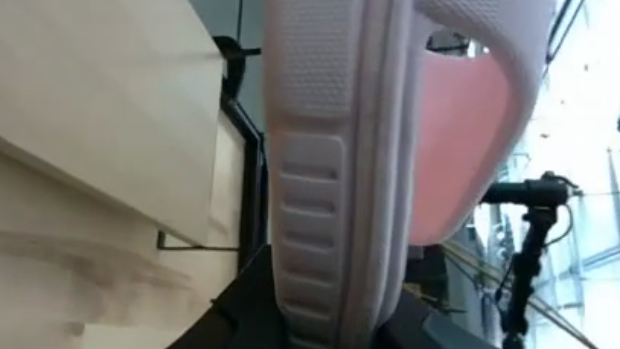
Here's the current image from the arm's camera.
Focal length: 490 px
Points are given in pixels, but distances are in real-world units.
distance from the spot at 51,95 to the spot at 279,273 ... 224mm
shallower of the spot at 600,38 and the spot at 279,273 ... the spot at 279,273
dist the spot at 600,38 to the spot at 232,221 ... 4117mm
